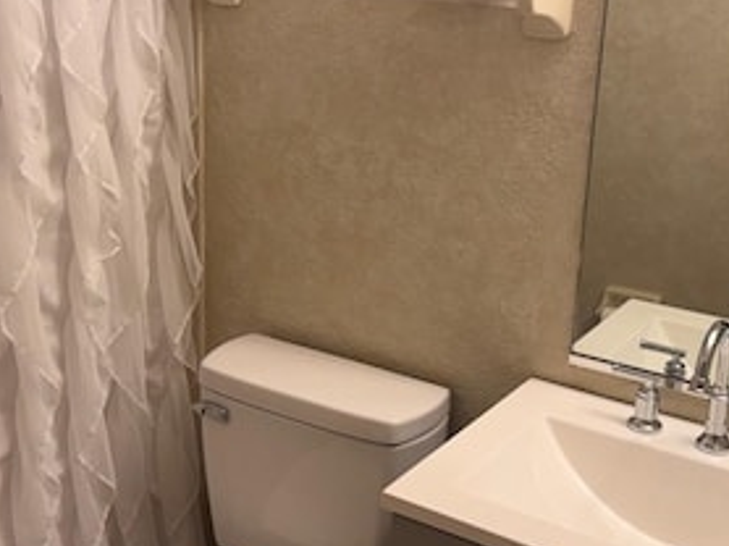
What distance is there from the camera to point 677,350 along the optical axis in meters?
1.83

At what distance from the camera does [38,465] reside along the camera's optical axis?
75.8 inches

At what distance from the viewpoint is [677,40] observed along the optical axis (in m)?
1.71

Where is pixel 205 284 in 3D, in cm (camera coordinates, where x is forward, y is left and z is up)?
(228, 32, -2)

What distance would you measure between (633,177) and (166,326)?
0.92 metres

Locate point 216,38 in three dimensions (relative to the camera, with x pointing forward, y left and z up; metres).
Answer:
(2.11, 0.28, 0.43)

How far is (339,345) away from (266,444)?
0.79 feet

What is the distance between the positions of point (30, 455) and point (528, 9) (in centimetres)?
108

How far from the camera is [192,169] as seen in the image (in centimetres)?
218

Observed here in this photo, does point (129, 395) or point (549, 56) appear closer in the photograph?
point (549, 56)

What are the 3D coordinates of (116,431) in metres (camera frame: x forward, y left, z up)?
(2.13, 0.46, -0.30)

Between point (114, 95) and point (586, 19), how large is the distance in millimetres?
786

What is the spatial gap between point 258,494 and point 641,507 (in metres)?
0.67

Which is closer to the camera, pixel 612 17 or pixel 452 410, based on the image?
pixel 612 17

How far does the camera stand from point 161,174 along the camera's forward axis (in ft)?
6.89

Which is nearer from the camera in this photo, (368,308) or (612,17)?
(612,17)

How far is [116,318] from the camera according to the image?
206 centimetres

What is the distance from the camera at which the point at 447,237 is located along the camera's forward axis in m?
1.96

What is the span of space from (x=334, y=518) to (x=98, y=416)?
454 mm

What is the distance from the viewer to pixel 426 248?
1.99 metres

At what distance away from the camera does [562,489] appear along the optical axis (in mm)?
1755
